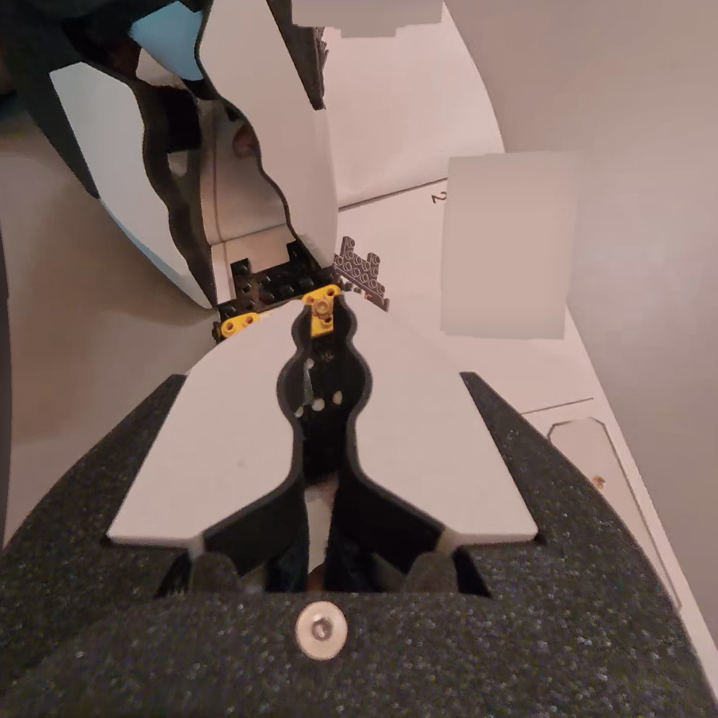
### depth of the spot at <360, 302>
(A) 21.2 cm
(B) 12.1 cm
B

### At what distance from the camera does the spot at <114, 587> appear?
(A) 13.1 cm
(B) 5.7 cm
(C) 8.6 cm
B

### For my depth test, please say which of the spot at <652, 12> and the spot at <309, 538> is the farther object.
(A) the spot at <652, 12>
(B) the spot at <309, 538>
A

